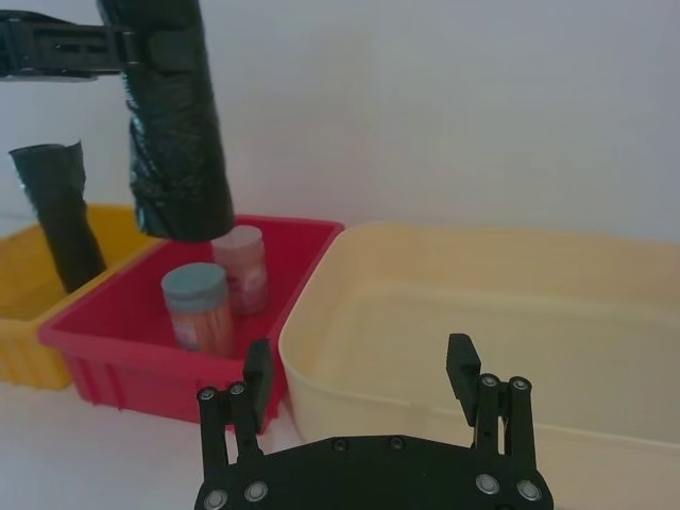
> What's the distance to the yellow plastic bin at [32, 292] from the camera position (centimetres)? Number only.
47.1
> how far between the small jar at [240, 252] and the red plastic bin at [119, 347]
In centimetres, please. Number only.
13.9
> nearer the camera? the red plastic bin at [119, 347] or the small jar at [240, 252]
red plastic bin
